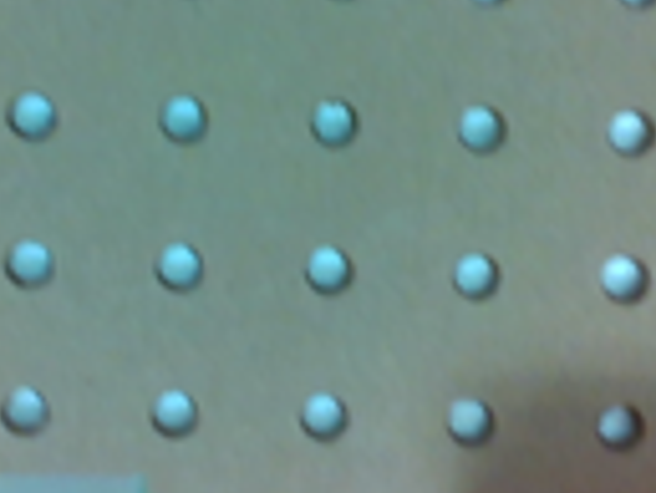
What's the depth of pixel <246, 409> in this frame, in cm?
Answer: About 26.6 cm from the camera.
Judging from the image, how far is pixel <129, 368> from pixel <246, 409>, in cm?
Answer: Close to 2.1 cm.
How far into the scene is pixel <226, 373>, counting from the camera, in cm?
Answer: The camera is 26.5 cm from pixel <226, 373>.
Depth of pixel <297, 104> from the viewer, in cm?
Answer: That's 26.0 cm.
